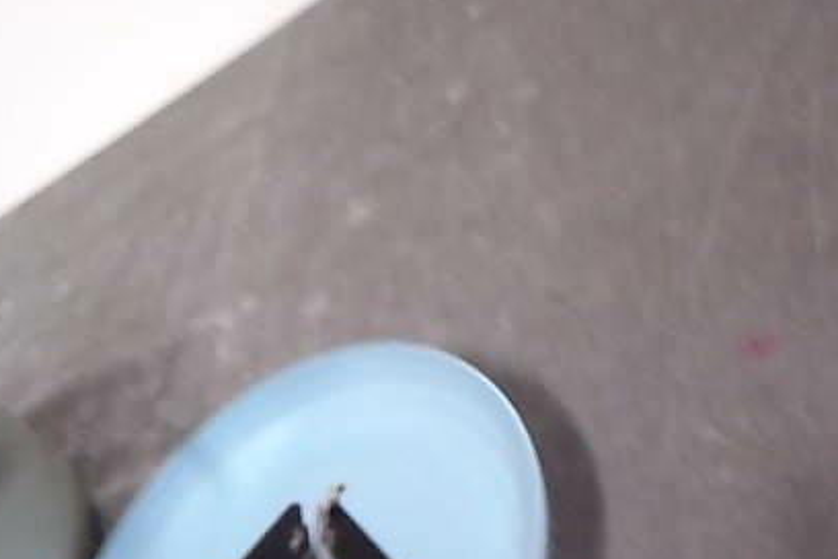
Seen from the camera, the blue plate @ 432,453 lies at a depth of 328 millimeters.
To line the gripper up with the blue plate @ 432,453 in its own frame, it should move 42 millimeters right and 81 millimeters down.
